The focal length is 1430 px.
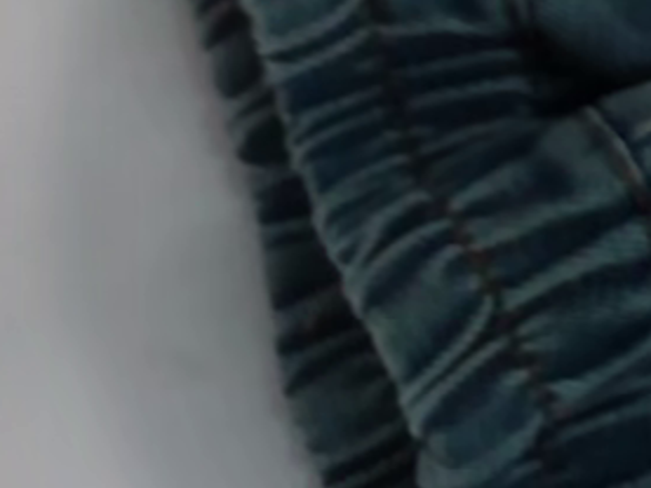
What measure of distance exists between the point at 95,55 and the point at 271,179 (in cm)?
3.6

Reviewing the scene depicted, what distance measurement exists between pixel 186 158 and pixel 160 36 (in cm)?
2.1

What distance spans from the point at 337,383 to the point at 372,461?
0.045 ft

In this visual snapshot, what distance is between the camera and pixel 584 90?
23.1cm

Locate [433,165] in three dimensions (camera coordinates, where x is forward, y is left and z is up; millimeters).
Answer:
(224, -17, 12)

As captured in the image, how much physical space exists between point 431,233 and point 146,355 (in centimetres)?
5.2

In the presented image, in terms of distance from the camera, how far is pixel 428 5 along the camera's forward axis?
0.225 m

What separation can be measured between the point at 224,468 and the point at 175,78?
0.065m

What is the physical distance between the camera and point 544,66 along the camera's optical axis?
22.9 centimetres

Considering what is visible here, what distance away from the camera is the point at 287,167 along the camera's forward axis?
234 mm

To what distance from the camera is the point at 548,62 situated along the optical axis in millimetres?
229

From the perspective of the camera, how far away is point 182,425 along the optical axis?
0.768 feet

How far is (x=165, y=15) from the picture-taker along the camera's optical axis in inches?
9.53

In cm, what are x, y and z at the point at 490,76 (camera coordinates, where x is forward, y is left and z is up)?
(22.7, -2.6, 2.7)

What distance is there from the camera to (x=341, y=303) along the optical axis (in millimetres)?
231

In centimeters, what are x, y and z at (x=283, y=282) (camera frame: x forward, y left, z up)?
(23.5, 0.7, -0.6)

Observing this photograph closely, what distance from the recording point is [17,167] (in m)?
0.240

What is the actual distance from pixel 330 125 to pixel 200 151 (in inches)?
1.00
